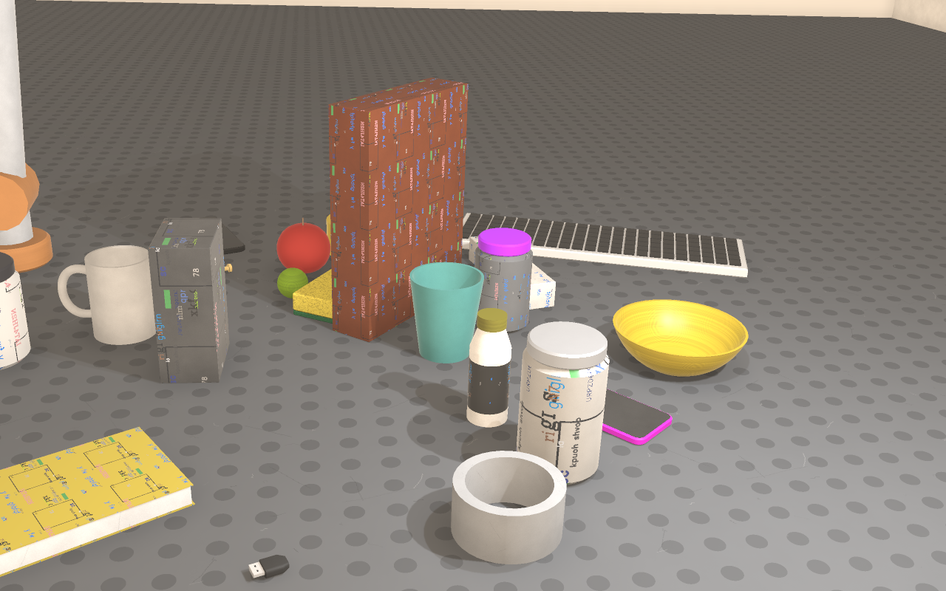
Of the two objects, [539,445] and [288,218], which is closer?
[539,445]

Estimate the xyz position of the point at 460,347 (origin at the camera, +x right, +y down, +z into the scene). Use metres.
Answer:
(-0.015, 0.060, 1.128)

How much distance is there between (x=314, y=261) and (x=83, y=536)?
1.927 feet

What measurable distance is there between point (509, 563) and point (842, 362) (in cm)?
56.8

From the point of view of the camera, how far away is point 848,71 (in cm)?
300.0

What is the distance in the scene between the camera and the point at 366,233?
112.1cm

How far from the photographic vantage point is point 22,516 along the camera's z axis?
80.9cm

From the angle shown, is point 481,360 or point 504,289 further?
point 504,289

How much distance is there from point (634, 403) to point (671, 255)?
443 millimetres

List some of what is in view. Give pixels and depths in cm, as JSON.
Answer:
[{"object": "jar", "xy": [505, 273], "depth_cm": 117.3}, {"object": "plug", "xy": [269, 566], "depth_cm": 78.3}]

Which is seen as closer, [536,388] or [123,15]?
[536,388]

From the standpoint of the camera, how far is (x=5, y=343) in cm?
106.6

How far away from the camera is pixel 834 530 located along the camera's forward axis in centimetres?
87.0

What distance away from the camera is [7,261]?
106.5cm

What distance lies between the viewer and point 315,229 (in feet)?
4.401

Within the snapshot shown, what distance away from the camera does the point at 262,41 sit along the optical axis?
307.9 cm

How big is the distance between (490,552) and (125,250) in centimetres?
61.9

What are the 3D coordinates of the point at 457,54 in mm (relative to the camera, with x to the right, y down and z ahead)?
(-46, -734, 3000)
